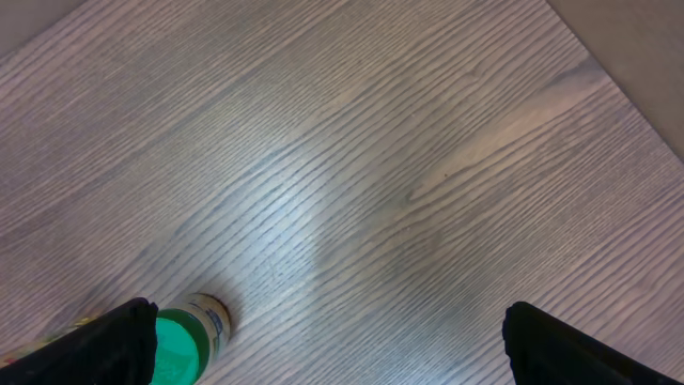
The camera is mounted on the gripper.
[request] How far into the scene is the green cap near (182, 334), counting from the camera?
[reply] 264 mm
[request] Give the depth of the point at (181, 200) relative to the camera.
[reply] 355 mm
[request] Check: the point at (650, 68) nearer than 700 mm to camera? Answer yes or no.
[reply] yes
[request] Work out how far the point at (655, 164) is from the camera's viewpoint.
[reply] 368 mm
[request] whats closer to the camera the point at (200, 98) or the point at (124, 350)
[reply] the point at (124, 350)
[request] Check whether the distance from the camera to the point at (229, 15) exceeds 100 mm. Answer yes or no.
[reply] yes
[request] How far does the point at (229, 15) sit from the green cap near (182, 334)?
[reply] 316 mm
[request] distance the point at (655, 164) and the point at (650, 68)
[reply] 100 mm
